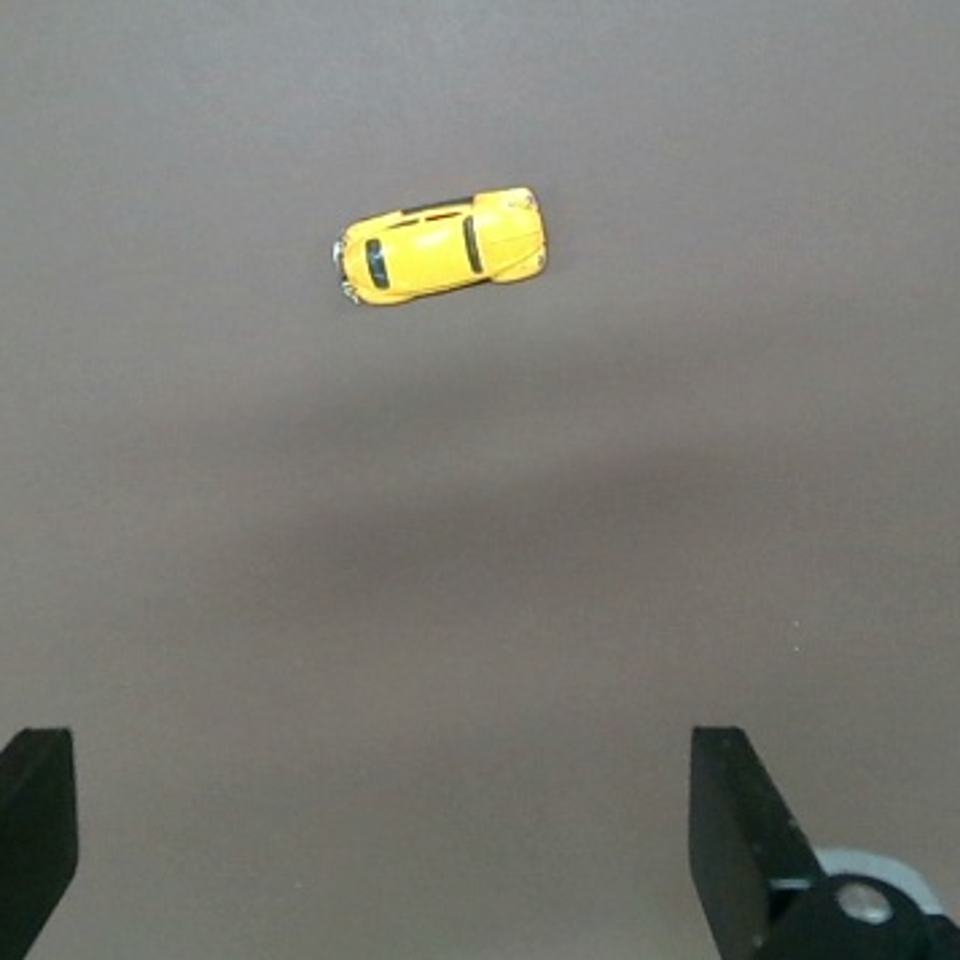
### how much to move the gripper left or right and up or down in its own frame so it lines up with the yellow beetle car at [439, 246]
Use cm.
Right by 0.3 cm / up by 8.3 cm.

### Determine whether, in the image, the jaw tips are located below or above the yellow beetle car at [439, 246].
Below.

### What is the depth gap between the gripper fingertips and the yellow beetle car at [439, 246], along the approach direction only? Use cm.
37.8 cm.

